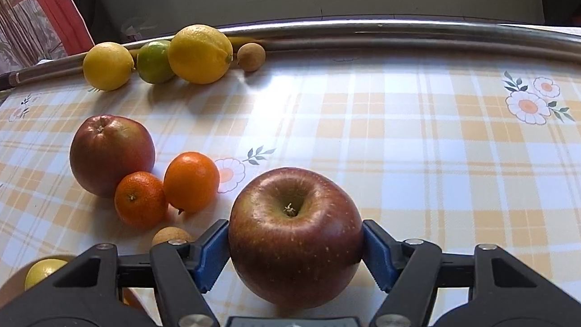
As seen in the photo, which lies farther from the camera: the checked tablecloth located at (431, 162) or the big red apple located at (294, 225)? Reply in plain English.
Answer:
For the checked tablecloth located at (431, 162) versus the big red apple located at (294, 225), the deeper object is the checked tablecloth.
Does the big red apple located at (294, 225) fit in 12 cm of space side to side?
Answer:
Yep
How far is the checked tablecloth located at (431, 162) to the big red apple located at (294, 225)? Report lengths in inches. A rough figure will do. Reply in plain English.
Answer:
The Euclidean distance from the checked tablecloth located at (431, 162) to the big red apple located at (294, 225) measures 5 in.
